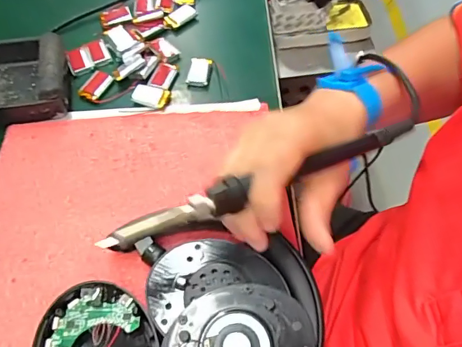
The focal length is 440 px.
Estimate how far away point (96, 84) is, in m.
0.41
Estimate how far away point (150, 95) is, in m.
0.40
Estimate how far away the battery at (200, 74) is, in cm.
41.5
